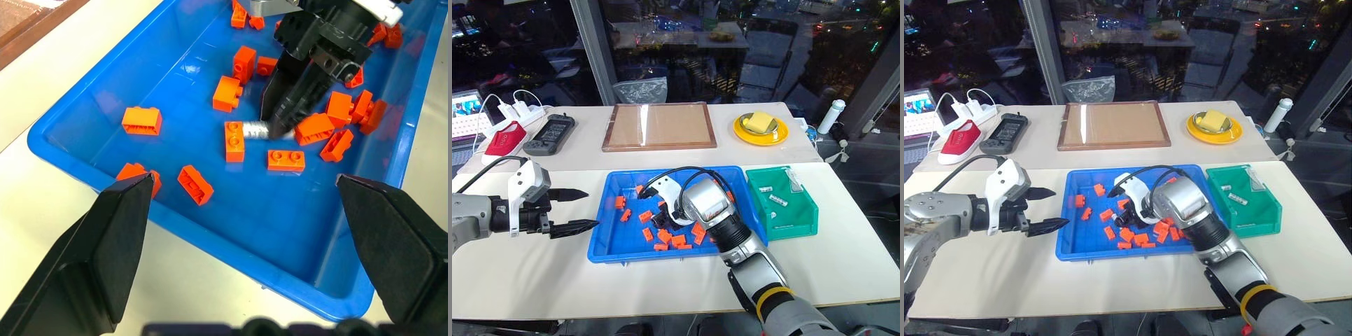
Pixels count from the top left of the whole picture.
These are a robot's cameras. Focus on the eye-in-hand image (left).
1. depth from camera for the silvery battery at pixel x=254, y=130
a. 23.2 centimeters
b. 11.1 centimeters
a
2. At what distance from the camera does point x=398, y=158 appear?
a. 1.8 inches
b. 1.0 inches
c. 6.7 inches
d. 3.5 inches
c
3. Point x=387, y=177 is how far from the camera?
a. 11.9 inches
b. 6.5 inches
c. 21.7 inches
b
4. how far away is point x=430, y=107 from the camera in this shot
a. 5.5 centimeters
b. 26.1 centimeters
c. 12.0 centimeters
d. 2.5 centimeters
b
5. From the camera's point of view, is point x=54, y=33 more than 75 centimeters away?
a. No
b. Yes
a
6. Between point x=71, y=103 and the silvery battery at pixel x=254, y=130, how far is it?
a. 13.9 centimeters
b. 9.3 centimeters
a
